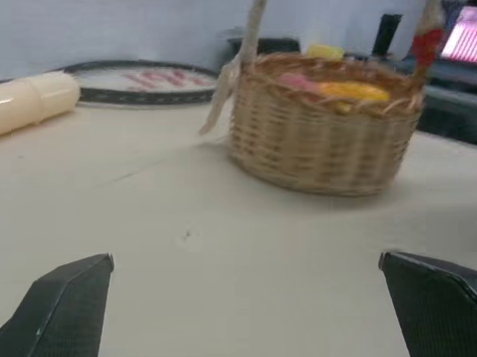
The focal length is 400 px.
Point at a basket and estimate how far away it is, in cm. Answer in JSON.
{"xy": [322, 147], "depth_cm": 37.7}
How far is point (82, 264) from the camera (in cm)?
9.0
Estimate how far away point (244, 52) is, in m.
0.43
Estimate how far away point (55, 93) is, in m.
0.52
